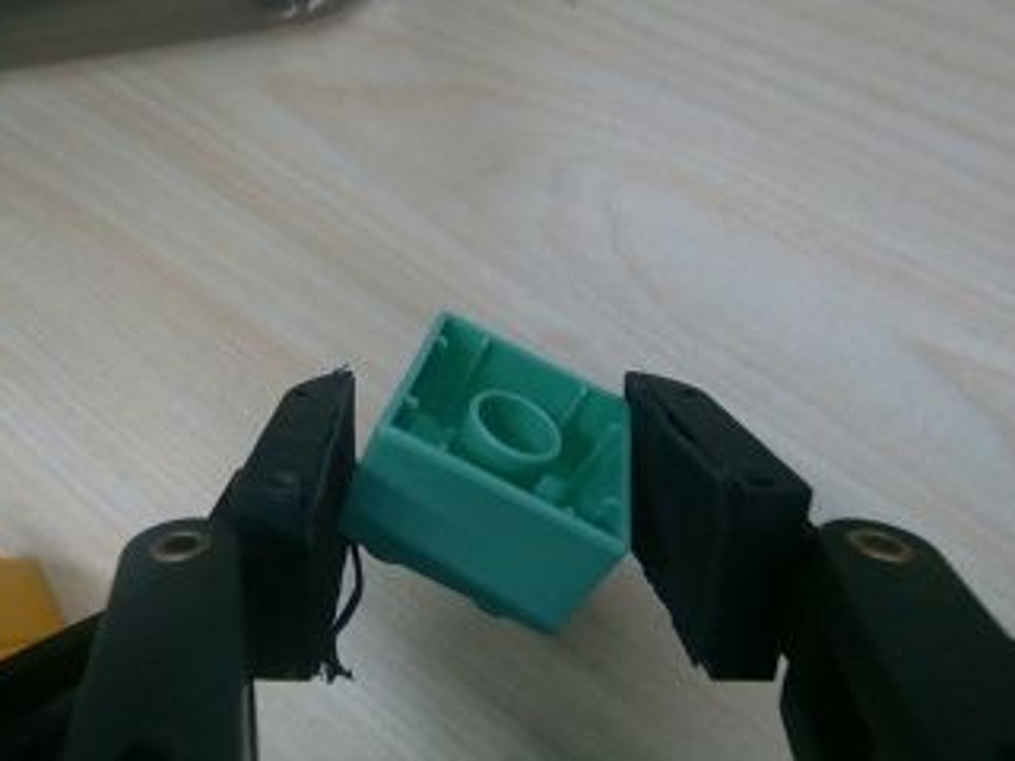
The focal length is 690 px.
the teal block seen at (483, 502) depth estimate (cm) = 8.2
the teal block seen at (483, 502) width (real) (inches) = 1.3
